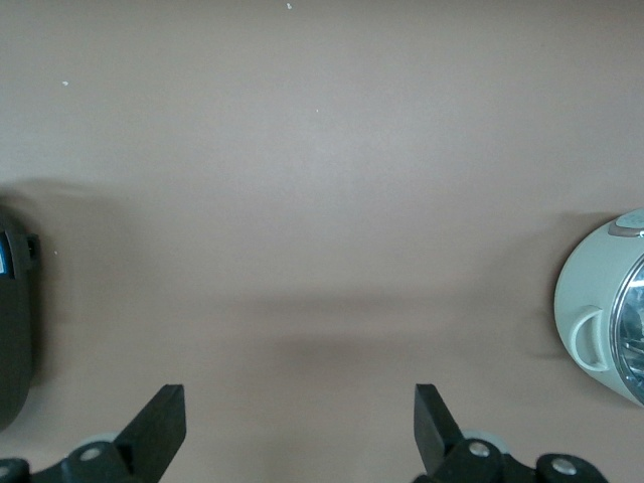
**How much distance separates the camera from the spot at (398, 112) in m? Digits only.**
0.535

**From where this photo was taken, how far away is the spot at (457, 36) in m? Digits only.**
0.523

**What is the depth value of the spot at (191, 209) in m? Digits only.**
0.560

**please estimate depth for the spot at (76, 209)
In m, please. Digits only.**
0.567

**Looking at this photo, what's the depth of the spot at (271, 246) in m? Digits only.**
0.560

**Distance of the spot at (57, 384) from the lens in m? Digits only.**
0.595

